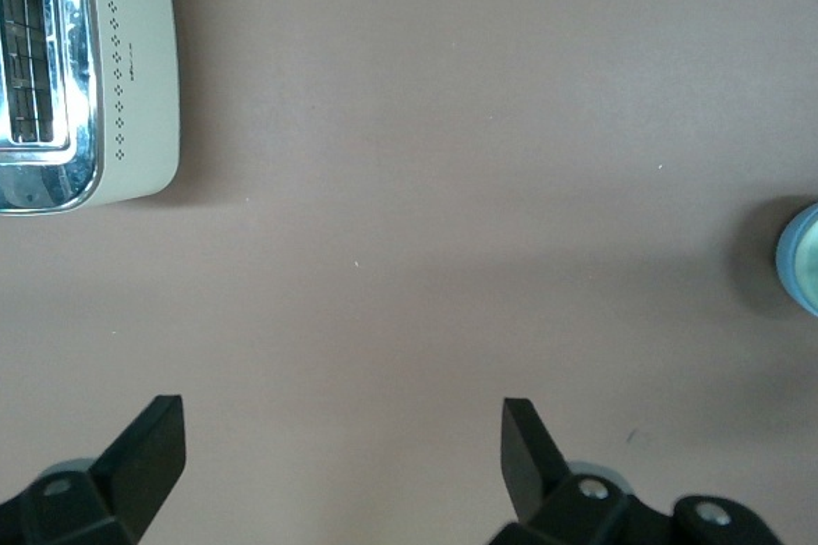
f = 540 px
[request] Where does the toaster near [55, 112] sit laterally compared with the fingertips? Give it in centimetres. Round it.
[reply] 24 cm left.
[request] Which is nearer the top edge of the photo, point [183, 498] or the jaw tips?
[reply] The jaw tips.
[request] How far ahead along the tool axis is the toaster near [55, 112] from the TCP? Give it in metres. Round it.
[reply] Approx. 0.27 m.
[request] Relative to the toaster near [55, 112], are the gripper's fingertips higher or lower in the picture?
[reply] Lower.
